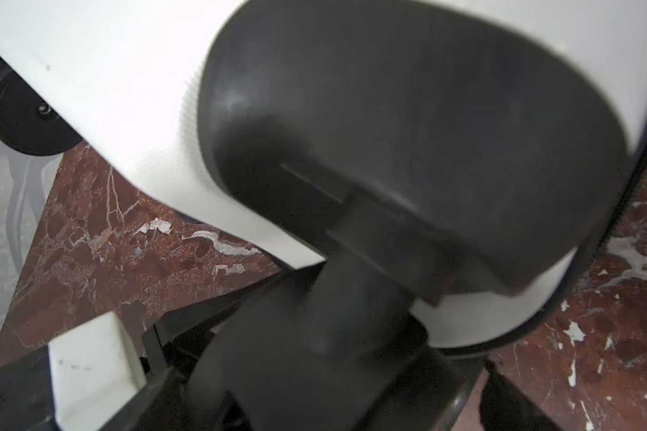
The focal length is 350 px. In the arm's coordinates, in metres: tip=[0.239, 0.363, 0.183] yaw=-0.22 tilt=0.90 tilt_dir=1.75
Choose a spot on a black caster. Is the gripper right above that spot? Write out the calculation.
Black caster: pixel (4, 103)
Where the gripper would land: (431, 346)
Error right in the image ~ -0.199 m
Error up in the image ~ 0.131 m
Image right, in the arm's axes = (cos(yaw), sin(yaw)) = (cos(-0.22), sin(-0.22)) = (0.976, -0.218)
Image up, in the arm's axes = (-sin(yaw), cos(yaw)) = (0.218, 0.976)
Move = error right * image right + error up * image up = -0.199 * (0.976, -0.218) + 0.131 * (0.218, 0.976) = (-0.166, 0.171) m
New position = tip + move = (0.239, 0.363) + (-0.166, 0.171) = (0.073, 0.534) m
Distance to move = sqrt((-0.166)**2 + 0.171**2) = 0.238 m
Lined up (within 0.02 m)? 0.238 >= 0.02, so no
